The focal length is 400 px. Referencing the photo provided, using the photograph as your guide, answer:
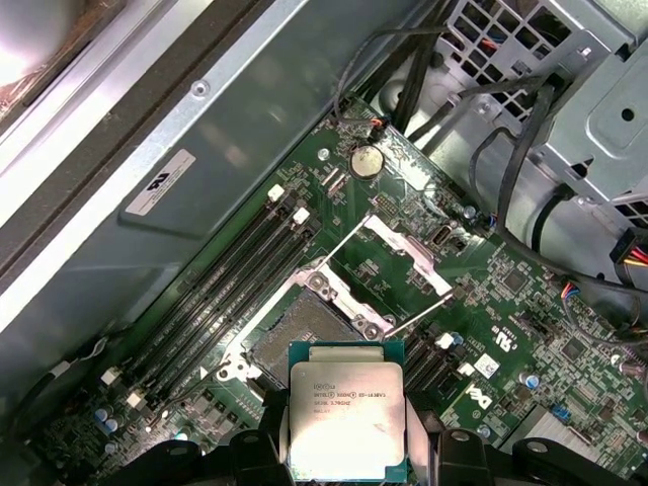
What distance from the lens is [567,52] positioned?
196mm

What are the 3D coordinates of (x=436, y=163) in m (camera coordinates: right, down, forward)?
(0.077, -0.058, 0.273)

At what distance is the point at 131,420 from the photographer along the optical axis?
0.251m

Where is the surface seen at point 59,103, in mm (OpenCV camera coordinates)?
(-183, -100, 273)

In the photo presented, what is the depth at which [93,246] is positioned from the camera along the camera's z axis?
0.426ft

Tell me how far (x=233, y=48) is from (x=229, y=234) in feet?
0.515

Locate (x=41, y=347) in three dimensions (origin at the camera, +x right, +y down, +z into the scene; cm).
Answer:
(-11.9, 4.2, 16.6)

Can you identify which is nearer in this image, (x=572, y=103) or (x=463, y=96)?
(x=572, y=103)

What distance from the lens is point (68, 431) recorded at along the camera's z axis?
0.250 metres

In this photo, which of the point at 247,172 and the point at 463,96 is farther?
the point at 463,96

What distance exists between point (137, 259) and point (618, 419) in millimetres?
303

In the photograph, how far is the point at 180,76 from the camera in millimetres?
107

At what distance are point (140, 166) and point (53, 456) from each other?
0.236 m

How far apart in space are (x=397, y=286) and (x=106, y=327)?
179mm

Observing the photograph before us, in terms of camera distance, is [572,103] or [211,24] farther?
[572,103]

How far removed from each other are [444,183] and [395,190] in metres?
0.033

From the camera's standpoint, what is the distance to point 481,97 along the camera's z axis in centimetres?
27.0

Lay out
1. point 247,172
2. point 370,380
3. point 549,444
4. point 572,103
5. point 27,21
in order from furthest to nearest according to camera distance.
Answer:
point 27,21 → point 247,172 → point 572,103 → point 370,380 → point 549,444

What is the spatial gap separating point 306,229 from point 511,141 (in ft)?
0.502

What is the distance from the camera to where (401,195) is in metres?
0.258

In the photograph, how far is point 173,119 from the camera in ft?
0.355

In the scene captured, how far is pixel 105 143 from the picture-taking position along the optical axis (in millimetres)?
106

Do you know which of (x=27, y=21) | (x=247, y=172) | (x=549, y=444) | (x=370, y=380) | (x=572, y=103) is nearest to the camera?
(x=549, y=444)
